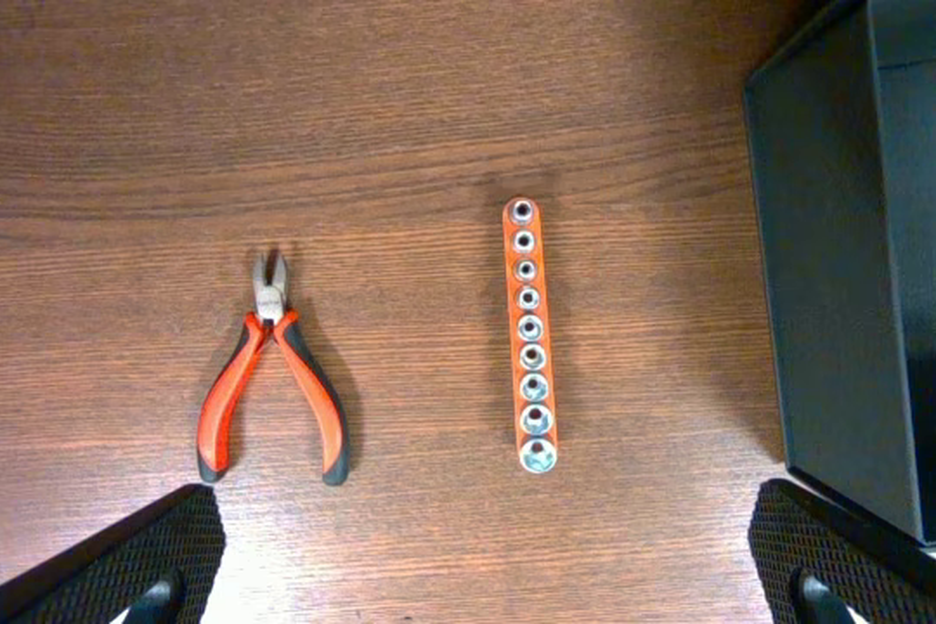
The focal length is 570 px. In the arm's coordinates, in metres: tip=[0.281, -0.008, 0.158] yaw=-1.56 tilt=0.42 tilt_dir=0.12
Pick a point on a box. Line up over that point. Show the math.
Box: at (895, 101)
Spot straight below the gripper: (504, 372)
Gap right in the picture ≈ 0.173 m
Gap up in the picture ≈ 0.125 m
Picture right, in the arm's axes = (cos(yaw), sin(yaw)) = (cos(-1.56), sin(-1.56)) = (0.011, -1.000)
Picture up, in the arm's axes = (-sin(yaw), cos(yaw)) = (1.000, 0.011)
Move = gap right * picture right + gap up * picture up = 0.173 * (0.011, -1.000) + 0.125 * (1.000, 0.011) = (0.127, -0.172) m
Goal = tip + move = (0.281, -0.008) + (0.127, -0.172) = (0.408, -0.180) m
Length of the move = sqrt(0.127^2 + (-0.172)^2) = 0.214 m
Already lined up (within 0.02 m)? 0.214 >= 0.02, so no
